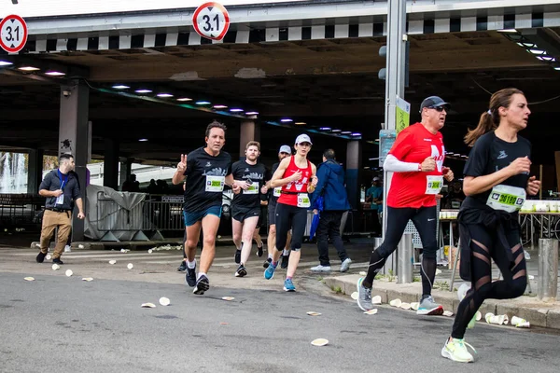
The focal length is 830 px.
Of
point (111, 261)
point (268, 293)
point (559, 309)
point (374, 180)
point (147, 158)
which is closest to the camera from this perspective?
point (559, 309)

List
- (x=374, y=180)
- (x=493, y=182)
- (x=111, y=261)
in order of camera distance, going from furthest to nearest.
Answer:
(x=374, y=180)
(x=111, y=261)
(x=493, y=182)

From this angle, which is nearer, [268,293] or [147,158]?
[268,293]

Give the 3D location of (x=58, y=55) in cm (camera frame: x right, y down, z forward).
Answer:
(-499, -295, 1875)

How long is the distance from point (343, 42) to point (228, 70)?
4.17 m

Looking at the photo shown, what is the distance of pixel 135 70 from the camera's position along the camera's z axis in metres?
20.6

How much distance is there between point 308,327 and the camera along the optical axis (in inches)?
283

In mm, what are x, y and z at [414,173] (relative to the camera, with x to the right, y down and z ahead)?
(1319, -123, 8156)

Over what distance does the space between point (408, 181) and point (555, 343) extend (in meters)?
2.09

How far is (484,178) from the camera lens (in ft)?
19.0

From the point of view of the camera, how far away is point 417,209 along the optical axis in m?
8.18

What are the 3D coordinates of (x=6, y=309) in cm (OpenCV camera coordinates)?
(-252, 113, 768)

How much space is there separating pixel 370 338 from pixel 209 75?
14122 mm

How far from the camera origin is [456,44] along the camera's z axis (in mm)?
16703

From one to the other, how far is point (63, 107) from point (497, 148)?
634 inches

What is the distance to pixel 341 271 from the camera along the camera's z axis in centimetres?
1354

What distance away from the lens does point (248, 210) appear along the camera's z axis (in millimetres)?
12844

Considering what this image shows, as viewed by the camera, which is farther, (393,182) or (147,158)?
(147,158)

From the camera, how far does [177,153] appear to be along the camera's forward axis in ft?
177

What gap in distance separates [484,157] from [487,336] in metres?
2.00

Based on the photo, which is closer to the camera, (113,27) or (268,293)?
(268,293)

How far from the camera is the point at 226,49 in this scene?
18.0m

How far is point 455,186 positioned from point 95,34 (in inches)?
448
